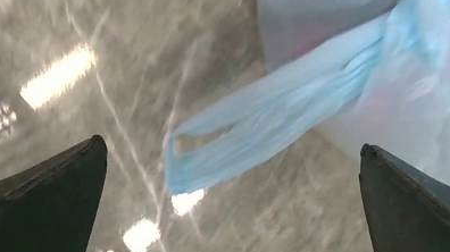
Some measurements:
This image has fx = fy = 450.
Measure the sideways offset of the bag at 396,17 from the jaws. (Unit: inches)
right 3.4 inches
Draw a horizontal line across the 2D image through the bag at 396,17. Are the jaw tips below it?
yes
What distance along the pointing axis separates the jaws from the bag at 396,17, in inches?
4.5 inches
